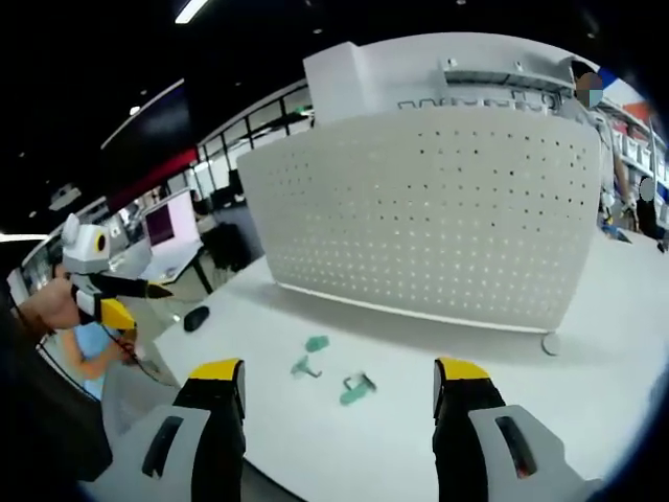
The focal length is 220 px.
The spot at (x=296, y=417) is at a depth of 27.0 centimeters.
For the spot at (x=393, y=263) versus the spot at (x=237, y=198), closer to the camera is the spot at (x=393, y=263).
The z-distance from the camera to the spot at (x=254, y=215) is 52.9 centimeters.
From the lens, the spot at (x=305, y=163) is about 37.6 centimeters away.
